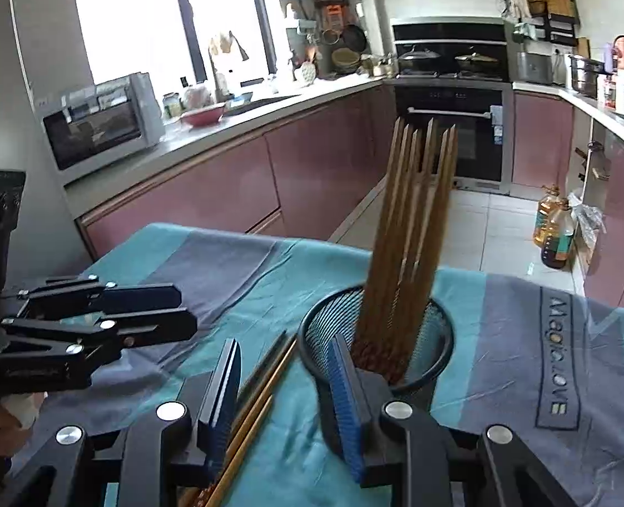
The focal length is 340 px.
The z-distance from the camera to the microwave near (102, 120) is 77.9 cm.
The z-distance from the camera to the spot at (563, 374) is 21.7 cm.
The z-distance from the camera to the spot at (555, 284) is 131.4 cm.
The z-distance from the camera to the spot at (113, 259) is 50.6 cm.
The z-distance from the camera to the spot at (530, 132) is 176.5 cm.
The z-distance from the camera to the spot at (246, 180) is 111.8 cm.
